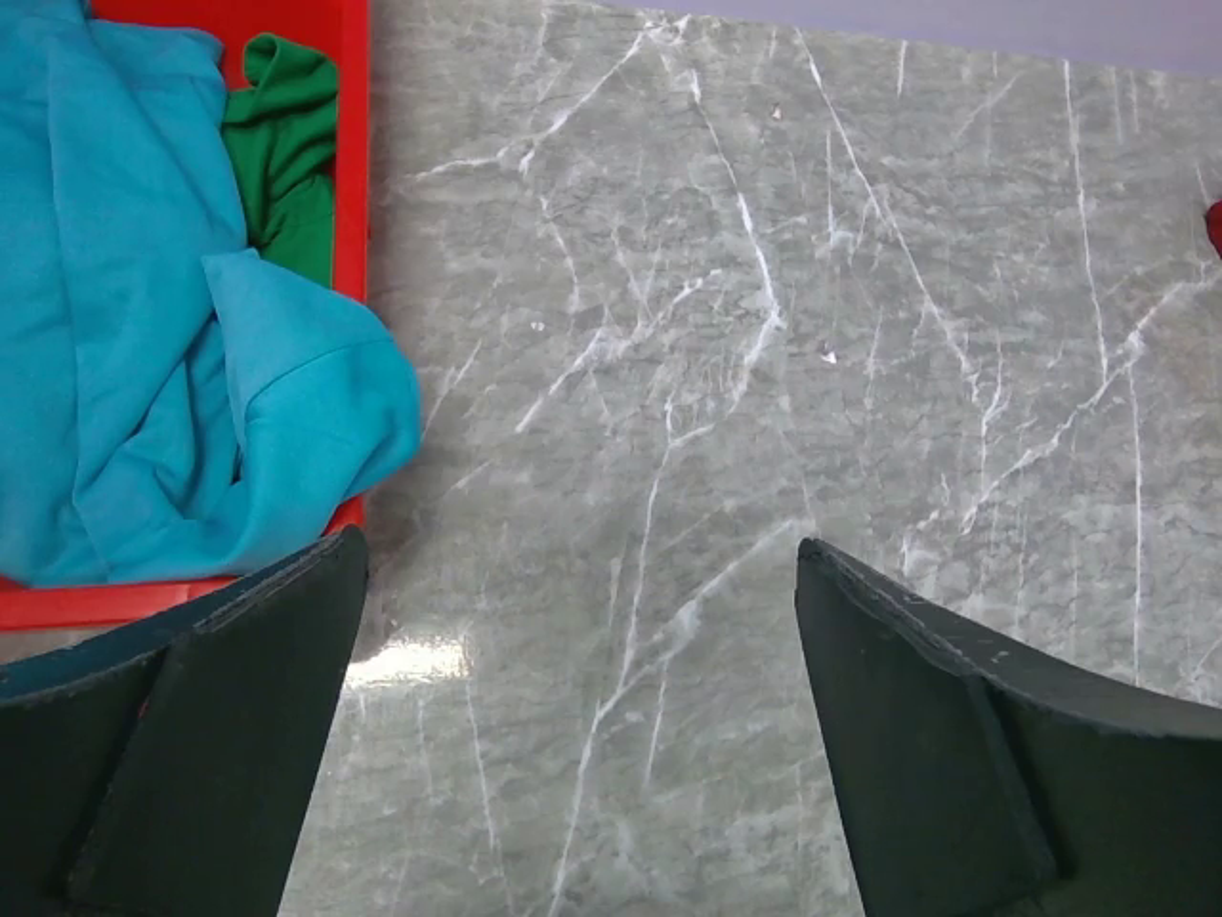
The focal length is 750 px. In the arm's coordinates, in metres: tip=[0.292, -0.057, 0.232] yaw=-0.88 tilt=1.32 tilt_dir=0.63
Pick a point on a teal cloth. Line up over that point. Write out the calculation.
Teal cloth: pixel (201, 400)
Going straight down, the gripper lands at: (502, 694)
Gap right in the image ≈ -0.149 m
Gap up in the image ≈ 0.122 m
Image right, in the arm's axes = (cos(yaw), sin(yaw)) = (cos(-0.88), sin(-0.88)) = (0.637, -0.771)
Image up, in the arm's axes = (-sin(yaw), cos(yaw)) = (0.771, 0.637)
Move = gap right · image right + gap up · image up = -0.149 · (0.637, -0.771) + 0.122 · (0.771, 0.637) = (-0.001, 0.193) m
New position = tip + move = (0.292, -0.057) + (-0.001, 0.193) = (0.291, 0.136) m
Length of the move = √((-0.001)² + 0.193²) = 0.193 m
Lined up before moving (within 0.02 m)? 0.193 ≥ 0.02, so no
